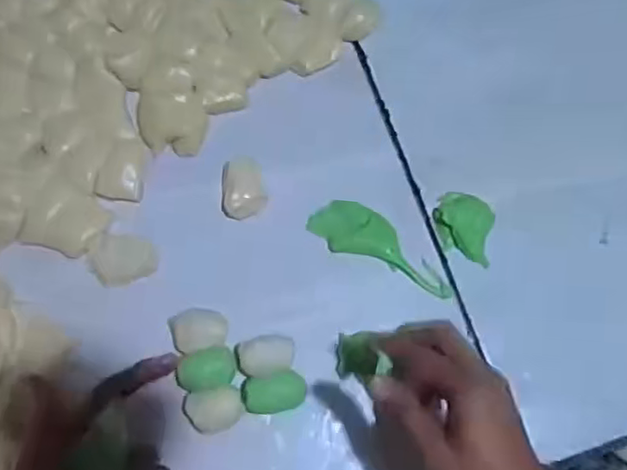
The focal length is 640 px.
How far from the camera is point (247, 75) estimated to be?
550mm

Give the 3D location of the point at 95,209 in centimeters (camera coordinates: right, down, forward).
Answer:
(-17.6, -2.0, 50.9)

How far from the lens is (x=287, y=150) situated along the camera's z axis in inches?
21.01

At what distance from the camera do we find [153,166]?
524mm

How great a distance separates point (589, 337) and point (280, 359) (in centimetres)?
47.4

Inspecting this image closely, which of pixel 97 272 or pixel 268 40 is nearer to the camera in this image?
pixel 97 272

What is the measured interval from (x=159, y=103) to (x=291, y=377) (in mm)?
252

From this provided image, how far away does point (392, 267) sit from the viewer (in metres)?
0.515

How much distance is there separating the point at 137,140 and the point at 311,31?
0.181m

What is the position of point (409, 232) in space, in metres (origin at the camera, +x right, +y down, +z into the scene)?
(0.078, -0.002, 0.526)

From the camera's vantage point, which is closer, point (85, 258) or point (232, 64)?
point (85, 258)

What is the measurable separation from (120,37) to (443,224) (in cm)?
31.8

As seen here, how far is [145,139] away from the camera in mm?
527

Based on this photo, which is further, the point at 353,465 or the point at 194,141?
the point at 194,141

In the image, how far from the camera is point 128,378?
0.363 meters

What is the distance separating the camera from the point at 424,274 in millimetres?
517

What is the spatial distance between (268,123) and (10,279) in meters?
0.240

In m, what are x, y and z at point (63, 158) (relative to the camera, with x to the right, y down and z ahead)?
(-0.203, -0.062, 0.512)

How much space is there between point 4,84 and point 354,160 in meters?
0.302

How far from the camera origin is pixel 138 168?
0.522 metres

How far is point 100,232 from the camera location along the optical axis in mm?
506
